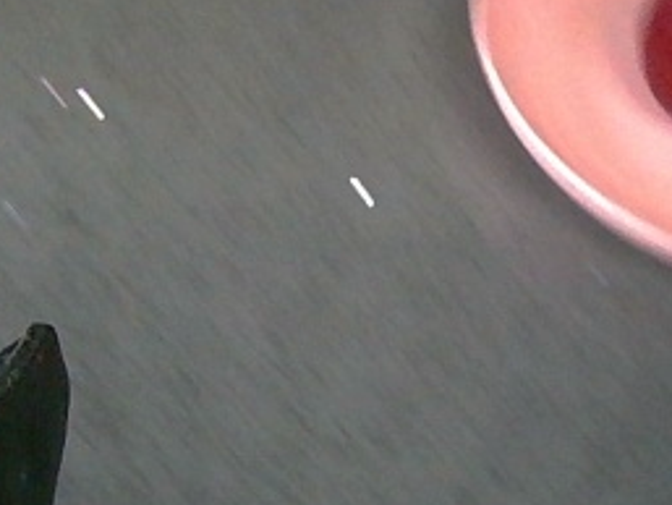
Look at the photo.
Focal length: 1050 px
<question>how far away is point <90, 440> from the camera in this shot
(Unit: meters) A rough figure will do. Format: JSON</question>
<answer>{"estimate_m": 0.30}</answer>
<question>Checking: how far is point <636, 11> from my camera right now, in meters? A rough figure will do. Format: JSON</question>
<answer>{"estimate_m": 0.44}</answer>
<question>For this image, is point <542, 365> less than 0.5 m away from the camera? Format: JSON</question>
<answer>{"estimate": true}</answer>
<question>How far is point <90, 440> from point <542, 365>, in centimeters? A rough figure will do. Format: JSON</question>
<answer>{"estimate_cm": 14}</answer>
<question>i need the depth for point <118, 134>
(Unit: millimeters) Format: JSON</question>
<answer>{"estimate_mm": 368}</answer>
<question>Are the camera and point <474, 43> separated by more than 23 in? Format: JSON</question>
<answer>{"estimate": false}</answer>
